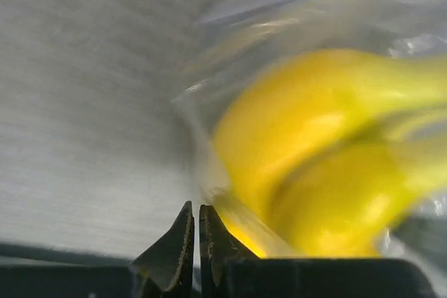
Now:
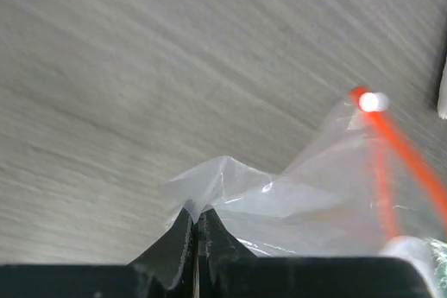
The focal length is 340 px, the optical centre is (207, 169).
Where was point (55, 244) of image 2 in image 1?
[8, 98]
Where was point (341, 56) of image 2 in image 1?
out of view
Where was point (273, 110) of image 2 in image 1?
out of view
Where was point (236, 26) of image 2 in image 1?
out of view
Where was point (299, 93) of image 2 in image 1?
out of view
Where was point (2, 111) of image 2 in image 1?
out of view
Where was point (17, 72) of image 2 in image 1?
out of view
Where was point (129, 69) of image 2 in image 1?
out of view
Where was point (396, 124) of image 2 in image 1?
out of view
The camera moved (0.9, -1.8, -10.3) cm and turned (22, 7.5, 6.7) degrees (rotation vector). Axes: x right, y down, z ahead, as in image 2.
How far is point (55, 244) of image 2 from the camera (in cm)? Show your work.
In image 1: (8, 98)
Lens distortion: small
Without the rotation = (8, 98) rotated by (-22, -7.5, -6.7) degrees = (-59, 259)
Parallax in x = -59 - 55 = -114 px
Pixels from centre = -59 - 207 = -266 px
Depth = (focal length × move right - pixels from centre × move ahead) / parallax = (340 × 0.9 - (-266) × (-10.3)) / (-114) = (306 - 2739.8) / (-114) = -2433.8 / (-114) = 21.3 cm
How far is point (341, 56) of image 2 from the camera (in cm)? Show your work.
In image 1: out of view, so can't triangulate
Estimated depth ≈ 26.2 cm
